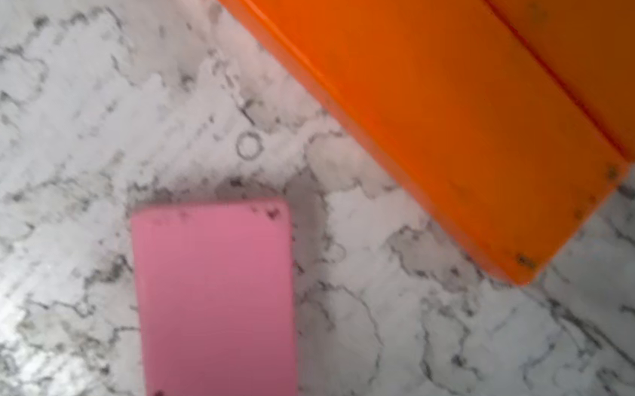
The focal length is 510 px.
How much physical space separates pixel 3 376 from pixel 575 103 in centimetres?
12.3

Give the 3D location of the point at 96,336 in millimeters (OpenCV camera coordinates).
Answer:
(-47, 27, 99)

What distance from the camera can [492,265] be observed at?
0.101 m

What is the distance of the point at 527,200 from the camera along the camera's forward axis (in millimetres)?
98

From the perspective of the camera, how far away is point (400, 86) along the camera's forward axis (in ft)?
0.306

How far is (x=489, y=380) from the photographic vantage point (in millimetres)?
114

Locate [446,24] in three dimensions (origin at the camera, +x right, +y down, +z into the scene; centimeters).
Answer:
(2.1, -2.7, 9.4)

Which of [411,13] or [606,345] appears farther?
[606,345]

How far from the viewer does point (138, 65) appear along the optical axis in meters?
0.099

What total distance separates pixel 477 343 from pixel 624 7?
0.065 m

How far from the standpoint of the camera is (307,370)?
0.352 feet

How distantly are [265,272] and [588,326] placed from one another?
0.249 feet

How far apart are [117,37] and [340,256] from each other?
60 millimetres

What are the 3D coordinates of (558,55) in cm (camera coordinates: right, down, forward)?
(4.2, -2.3, 9.8)

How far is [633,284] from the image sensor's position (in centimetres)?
11.9

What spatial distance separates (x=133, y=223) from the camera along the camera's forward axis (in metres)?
0.085

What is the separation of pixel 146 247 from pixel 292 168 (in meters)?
0.034

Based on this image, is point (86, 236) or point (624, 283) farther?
point (624, 283)

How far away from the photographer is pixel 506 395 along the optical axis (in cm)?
11.5

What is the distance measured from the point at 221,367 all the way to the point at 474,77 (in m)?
0.066
